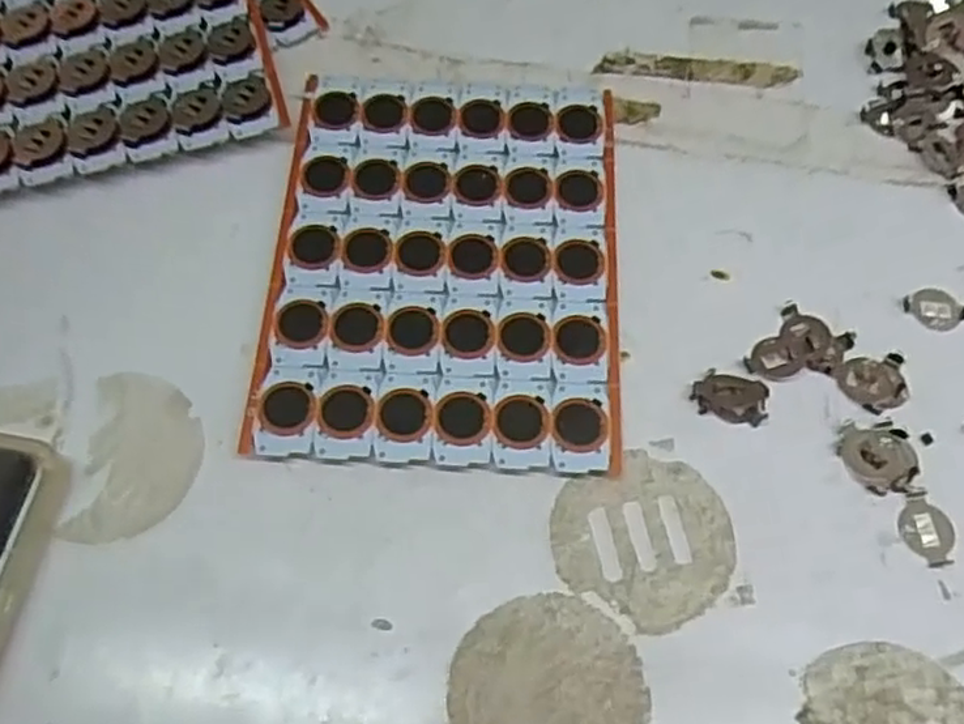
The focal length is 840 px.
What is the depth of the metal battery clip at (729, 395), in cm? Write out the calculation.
Opposite edges: (690, 390), (766, 407)
True span ≈ 2.5 cm
Apparent span = √((766 - 690)² + (407 - 390)²) = 78 px
Distance = focal length × true span / apparent span = 840 × 2.5 / 78 = 26.9 cm
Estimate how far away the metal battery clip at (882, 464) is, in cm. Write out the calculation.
Opposite edges: (835, 453), (918, 453)
True span ≈ 2.6 cm
Apparent span = 918 - 835 = 83 px
Distance = focal length × true span / apparent span = 840 × 2.6 / 83 = 26.3 cm
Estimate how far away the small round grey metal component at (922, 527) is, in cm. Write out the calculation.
Opposite edges: (899, 514), (952, 561)
True span ≈ 2.1 cm
Apparent span = √((952 - 899)² + (561 - 514)²) = 71 px
Distance = focal length × true span / apparent span = 840 × 2.1 / 71 = 24.8 cm
